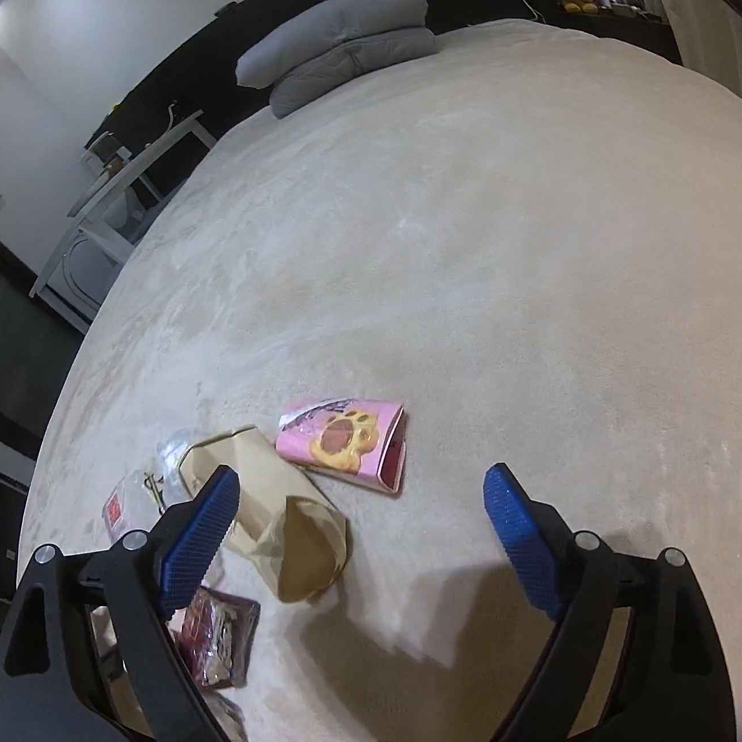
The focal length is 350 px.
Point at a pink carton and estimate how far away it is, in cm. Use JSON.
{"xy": [349, 439], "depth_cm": 15.6}
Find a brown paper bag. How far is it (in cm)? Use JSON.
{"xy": [288, 529], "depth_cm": 14.3}
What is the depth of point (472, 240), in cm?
21.4
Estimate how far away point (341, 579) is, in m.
0.151
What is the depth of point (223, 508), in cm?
9.7
